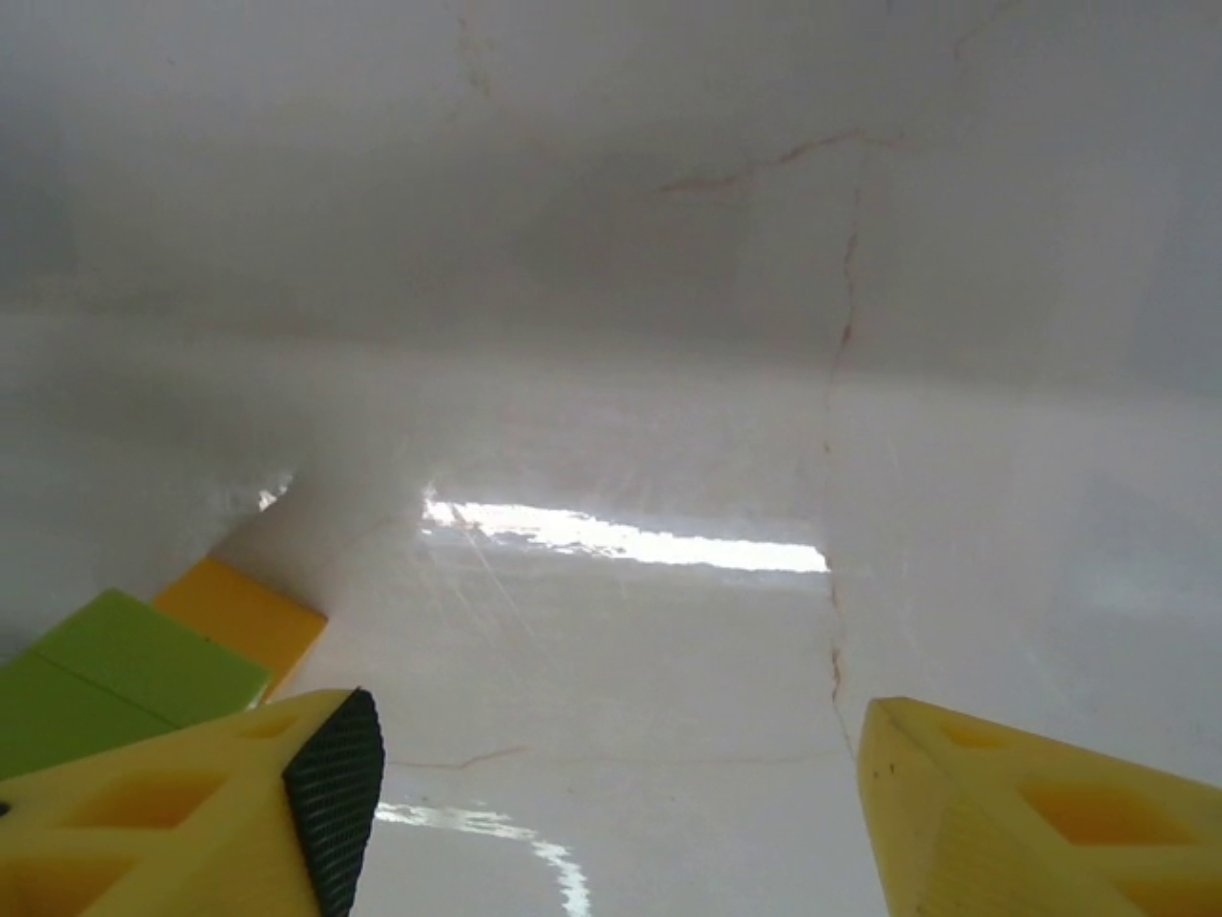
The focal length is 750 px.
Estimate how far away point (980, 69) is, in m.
0.127
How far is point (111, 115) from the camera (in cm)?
14.0
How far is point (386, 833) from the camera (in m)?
0.196
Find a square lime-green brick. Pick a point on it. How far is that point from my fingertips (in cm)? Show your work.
Where the fingertips would meet: at (618, 727), depth: about 9.4 cm
Square lime-green brick: at (121, 644), depth: about 14.3 cm
Ahead = object depth - fingertip depth = 14.3 - 9.4 = 4.9 cm
Right of the fingertips: about -9.5 cm
Down from the fingertips: about 0.2 cm
Total distance = sqrt(ahead^2 + right^2 + down^2) = sqrt(4.9^2 + (-9.5)^2 + 0.2^2) = 10.7 cm
